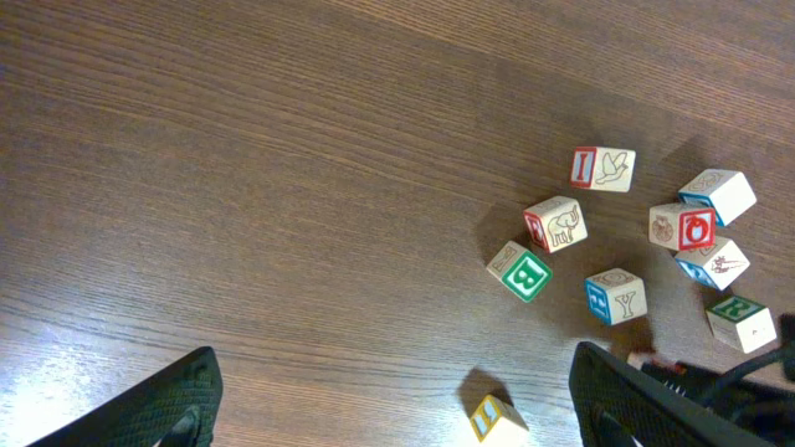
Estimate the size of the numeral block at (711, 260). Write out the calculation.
True span ≈ 4.0 cm
Edge pixels: (694, 278), (732, 241)
Apparent span = √((732 − 694)² + (278 − 241)²) = 53 px
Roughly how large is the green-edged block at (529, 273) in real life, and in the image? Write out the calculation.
True span ≈ 2.9 cm
Edge pixels: (513, 292), (540, 261)
Apparent span = √((540 − 513)² + (292 − 261)²) = 41 px
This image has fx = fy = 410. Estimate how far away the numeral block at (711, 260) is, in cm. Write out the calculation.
Distance = focal length × true span / apparent span = 410 × 4.0 / 53 = 30.9 cm
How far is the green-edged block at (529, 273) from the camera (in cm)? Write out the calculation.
Distance = focal length × true span / apparent span = 410 × 2.9 / 41 = 29.0 cm
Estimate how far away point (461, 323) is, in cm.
32.6
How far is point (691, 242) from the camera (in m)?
0.302
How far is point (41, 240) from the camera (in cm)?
27.5
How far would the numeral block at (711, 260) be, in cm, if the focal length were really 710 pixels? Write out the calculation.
Distance = focal length × true span / apparent span = 710 × 4.0 / 53 = 53.6 cm
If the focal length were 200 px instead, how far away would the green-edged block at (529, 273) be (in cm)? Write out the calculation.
Distance = focal length × true span / apparent span = 200 × 2.9 / 41 = 14.1 cm
